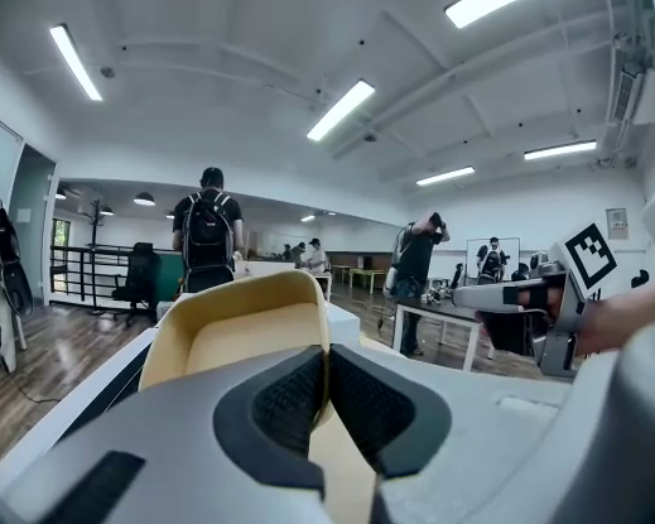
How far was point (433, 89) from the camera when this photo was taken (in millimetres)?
1905

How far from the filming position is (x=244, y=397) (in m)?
0.055

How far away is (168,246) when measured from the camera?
16.712 feet

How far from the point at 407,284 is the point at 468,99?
2993 mm

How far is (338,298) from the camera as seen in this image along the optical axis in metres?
5.638

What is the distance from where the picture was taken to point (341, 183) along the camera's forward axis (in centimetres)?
426.9

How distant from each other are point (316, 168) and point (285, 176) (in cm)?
75.2

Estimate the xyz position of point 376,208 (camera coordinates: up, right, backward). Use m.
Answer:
(1.411, 1.320, -4.891)

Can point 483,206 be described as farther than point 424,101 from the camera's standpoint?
Yes

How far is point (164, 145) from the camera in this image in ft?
7.778

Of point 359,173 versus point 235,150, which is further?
point 359,173

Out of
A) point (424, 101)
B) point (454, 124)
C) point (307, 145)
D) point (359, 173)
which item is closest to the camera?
point (424, 101)

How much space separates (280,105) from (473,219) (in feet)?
16.281

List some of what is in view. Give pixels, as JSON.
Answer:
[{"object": "container", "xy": [237, 330]}]

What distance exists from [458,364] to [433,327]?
1362 mm

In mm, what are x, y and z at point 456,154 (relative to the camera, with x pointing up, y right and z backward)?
(2288, 2806, -3308)

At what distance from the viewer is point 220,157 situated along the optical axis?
290.5 centimetres

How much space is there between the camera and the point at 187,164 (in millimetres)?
2633
